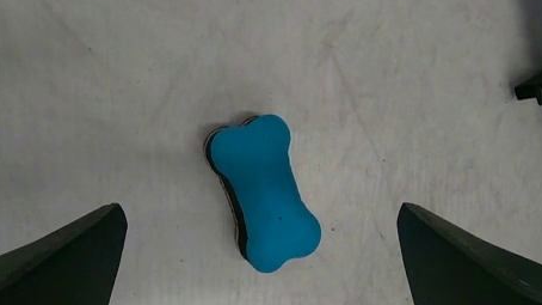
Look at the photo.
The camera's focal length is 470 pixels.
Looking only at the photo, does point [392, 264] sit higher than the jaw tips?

no

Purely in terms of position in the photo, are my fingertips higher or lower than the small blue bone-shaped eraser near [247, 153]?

lower

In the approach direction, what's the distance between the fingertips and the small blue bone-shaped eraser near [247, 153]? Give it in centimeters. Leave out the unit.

5.8

